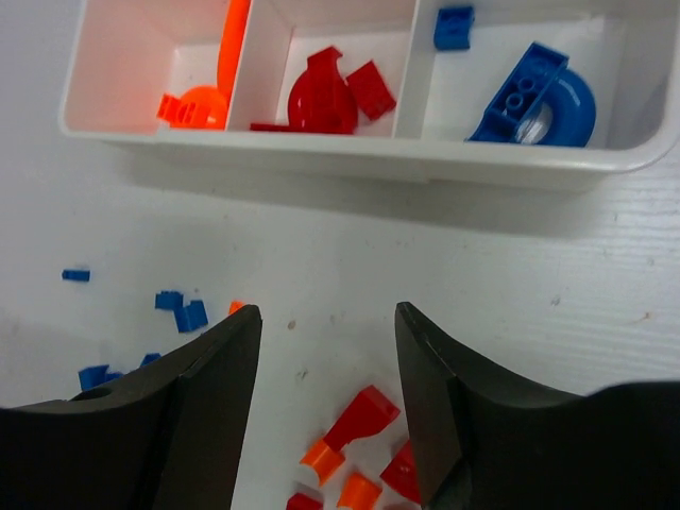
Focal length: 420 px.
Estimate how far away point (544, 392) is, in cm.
7.1
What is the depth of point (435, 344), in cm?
10.1
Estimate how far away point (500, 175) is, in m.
0.17
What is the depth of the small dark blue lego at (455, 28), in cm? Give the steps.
Physical size ≈ 1.6 cm
Edges: (436, 28), (471, 28)
Size in the image = 471 - 436 = 35 px
Distance = focal length × physical size / size in the image = 420 × 1.6 / 35 = 19.2 cm
